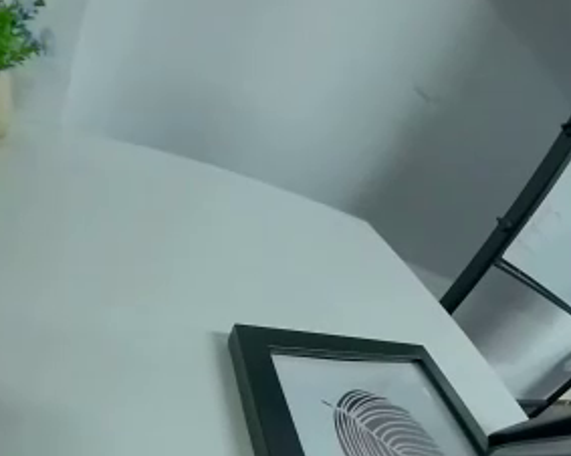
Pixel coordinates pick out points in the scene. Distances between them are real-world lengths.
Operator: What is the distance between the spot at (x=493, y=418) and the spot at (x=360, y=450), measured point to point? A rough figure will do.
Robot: 6 inches
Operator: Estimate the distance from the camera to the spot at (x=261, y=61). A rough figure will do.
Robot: 23 inches
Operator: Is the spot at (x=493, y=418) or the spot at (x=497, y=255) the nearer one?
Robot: the spot at (x=493, y=418)
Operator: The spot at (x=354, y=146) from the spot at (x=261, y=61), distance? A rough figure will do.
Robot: 10 inches
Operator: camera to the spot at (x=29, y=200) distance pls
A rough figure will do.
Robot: 8 inches
